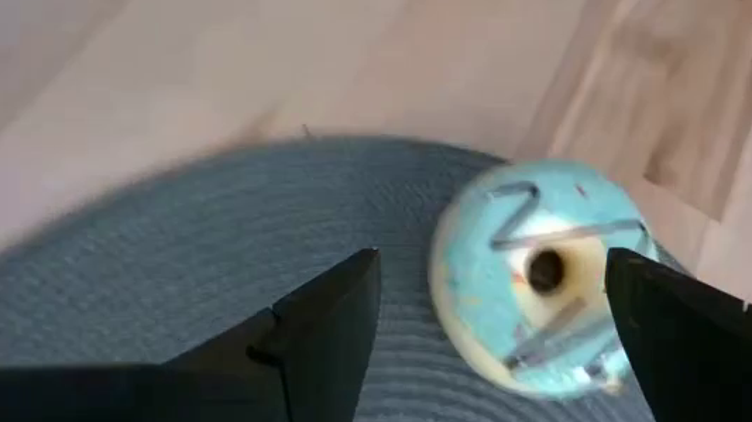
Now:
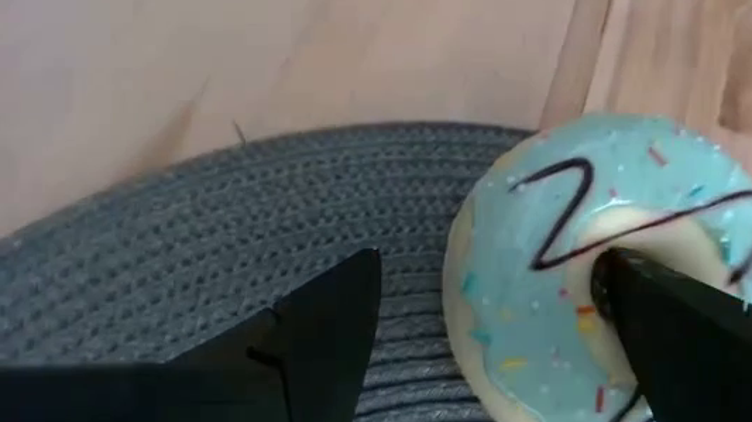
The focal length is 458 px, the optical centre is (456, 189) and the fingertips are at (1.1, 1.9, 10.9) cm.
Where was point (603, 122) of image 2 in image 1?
[552, 166]
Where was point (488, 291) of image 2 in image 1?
[462, 259]
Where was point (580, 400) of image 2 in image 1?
[506, 329]
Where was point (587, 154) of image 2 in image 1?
[537, 182]
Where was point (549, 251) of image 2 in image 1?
[502, 238]
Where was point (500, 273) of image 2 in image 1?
[470, 248]
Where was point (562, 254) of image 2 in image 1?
[510, 241]
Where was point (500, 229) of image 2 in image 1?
[473, 220]
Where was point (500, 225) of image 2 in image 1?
[474, 218]
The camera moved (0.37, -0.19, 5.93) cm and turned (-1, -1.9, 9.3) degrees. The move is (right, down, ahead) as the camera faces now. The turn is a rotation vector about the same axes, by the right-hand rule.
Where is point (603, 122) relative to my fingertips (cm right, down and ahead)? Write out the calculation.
Match in image 1: (552, 166)
Lens distortion: small
Corrected for the turn = (552, 166) rotated by (1, 1.9, -9.3) degrees = (562, 141)
Parallax in x = 562 - 603 = -41 px
Pixels from centre = 562 - 456 = 106 px
Depth = (focal length * move right - pixels from centre * move ahead) / parallax = (458 * 0.37 - 106 * 5.93) / (-41) = (169.46 - 628.58) / (-41) = -459.12 / (-41) = 11.2 cm
Right of the camera = (x - centre x) * depth / focal length = (603 - 456) * 11.2 / 458 = 3.6 cm
Down from the camera = (y - centre y) * depth / focal length = (122 - 189) * 11.2 / 458 = -1.6 cm
From the fingertips = (right, down, depth) - fingertips = (3.6, -1.6, 11.2) - (1.1, 1.9, 10.9) = (2.5, -3.5, 0.3) cm
If I closed now, would that point be between the fingertips? no
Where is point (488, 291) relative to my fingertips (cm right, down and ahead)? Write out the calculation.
Match in image 1: (462, 259)
Lens distortion: small
Corrected for the turn = (462, 259) rotated by (1, 1.9, -9.3) degrees = (488, 248)
Parallax in y = 248 - 291 = -43 px
Pixels from centre = 248 - 189 = 59 px
Depth = (focal length * move down - pixels from centre * move ahead) / parallax = (458 * (-0.19) - 59 * 5.93) / (-43) = (-87.02 - 349.87) / (-43) = -436.89 / (-43) = 10.2 cm
Right of the camera = (x - centre x) * depth / focal length = (488 - 456) * 10.2 / 458 = 0.7 cm
Down from the camera = (y - centre y) * depth / focal length = (291 - 189) * 10.2 / 458 = 2.3 cm
From the fingertips = (right, down, depth) - fingertips = (0.7, 2.3, 10.2) - (1.1, 1.9, 10.9) = (-0.4, 0.4, -0.7) cm
If I closed now, would that point be between the fingertips? yes
